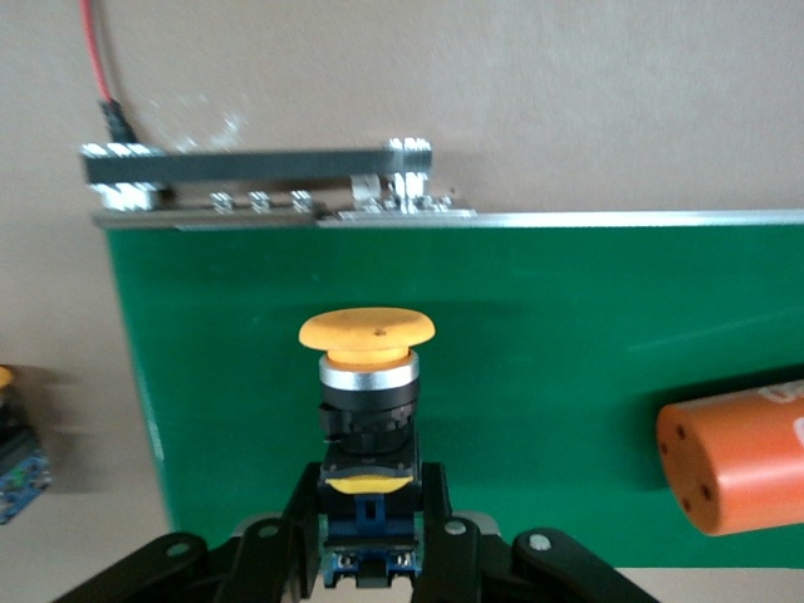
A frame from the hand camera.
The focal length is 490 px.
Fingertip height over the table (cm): 10.1
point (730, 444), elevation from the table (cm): 10.0
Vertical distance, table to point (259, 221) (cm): 6.9
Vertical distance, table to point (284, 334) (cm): 7.0
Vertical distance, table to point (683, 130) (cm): 0.0
